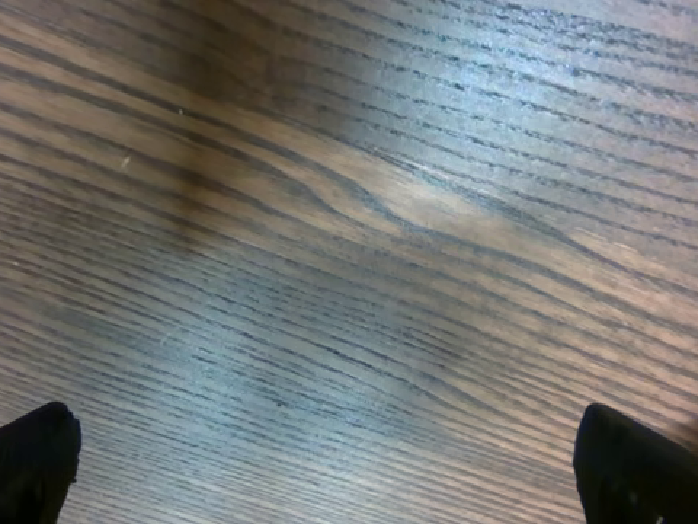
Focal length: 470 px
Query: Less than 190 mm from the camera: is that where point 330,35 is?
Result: yes
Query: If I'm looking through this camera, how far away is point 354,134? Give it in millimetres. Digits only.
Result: 119
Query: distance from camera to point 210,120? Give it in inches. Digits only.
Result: 4.6
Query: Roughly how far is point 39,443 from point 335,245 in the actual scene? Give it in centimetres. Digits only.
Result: 7.9
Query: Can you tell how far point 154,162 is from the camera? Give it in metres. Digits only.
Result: 0.119
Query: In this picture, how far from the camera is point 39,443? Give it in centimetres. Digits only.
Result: 8.0
